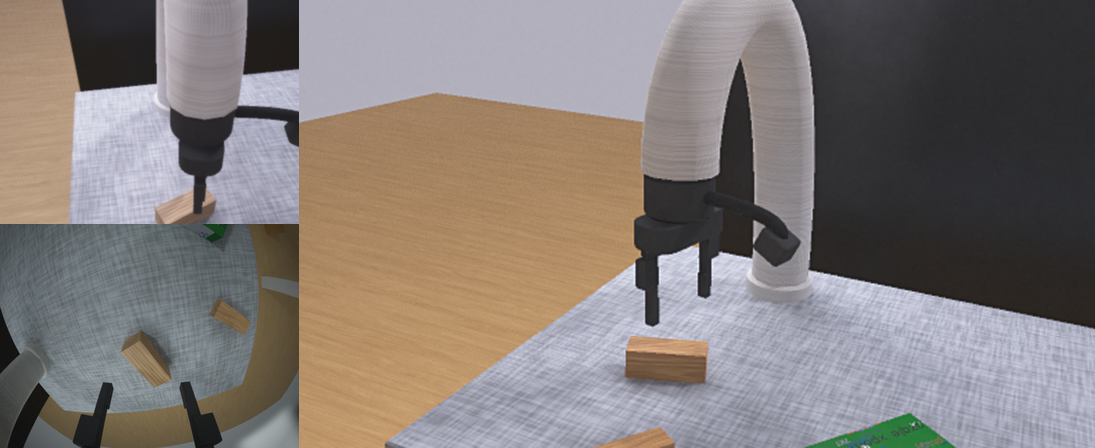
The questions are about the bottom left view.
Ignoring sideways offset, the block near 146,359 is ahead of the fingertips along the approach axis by 47 mm.
